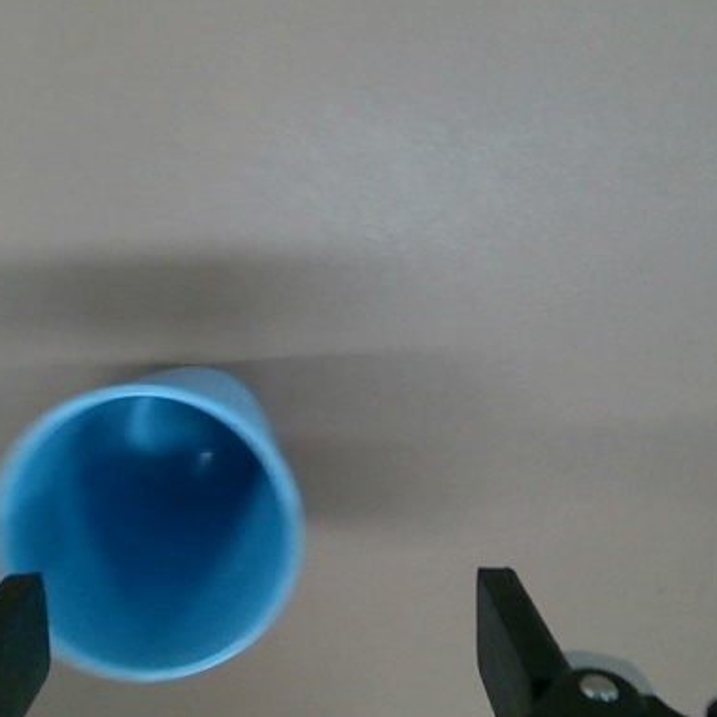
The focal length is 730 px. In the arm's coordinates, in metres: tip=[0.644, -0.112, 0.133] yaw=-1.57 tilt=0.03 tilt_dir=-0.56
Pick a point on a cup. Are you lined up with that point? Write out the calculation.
Cup: at (146, 533)
Where the gripper would land: (276, 430)
Error right in the picture ≈ -0.048 m
Error up in the picture ≈ -0.028 m
Picture right, in the arm's axes = (cos(yaw), sin(yaw)) = (cos(-1.57), sin(-1.57)) = (0.001, -1.000)
Picture up, in the arm's axes = (-sin(yaw), cos(yaw)) = (1.000, 0.001)
Move = error right × picture right + error up × picture up = -0.048 × (0.001, -1.000) + (-0.028) × (1.000, 0.001) = (-0.028, 0.048) m
Goal = tip + move = (0.644, -0.112) + (-0.028, 0.048) = (0.616, -0.064) m
Distance to move = √((-0.028)² + 0.048²) = 0.056 m
Lined up (within 0.02 m)? 0.056 ≥ 0.02, so no
